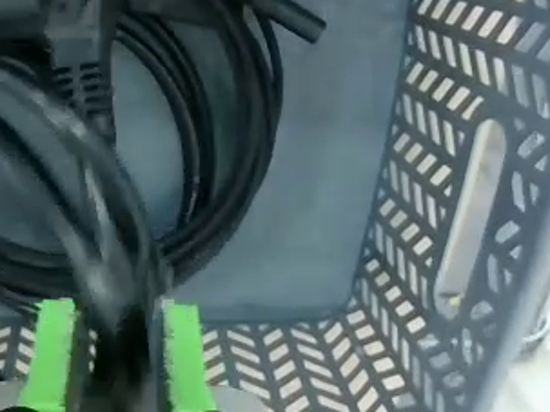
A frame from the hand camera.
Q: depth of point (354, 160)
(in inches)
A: Approximately 12.6 inches
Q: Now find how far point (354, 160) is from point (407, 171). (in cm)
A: Approximately 3.0 centimetres
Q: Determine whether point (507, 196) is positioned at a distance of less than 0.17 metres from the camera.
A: No
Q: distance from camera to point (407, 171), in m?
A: Approximately 0.300 metres
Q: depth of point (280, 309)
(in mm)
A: Approximately 349 millimetres
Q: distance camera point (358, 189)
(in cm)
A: Approximately 32.7 centimetres
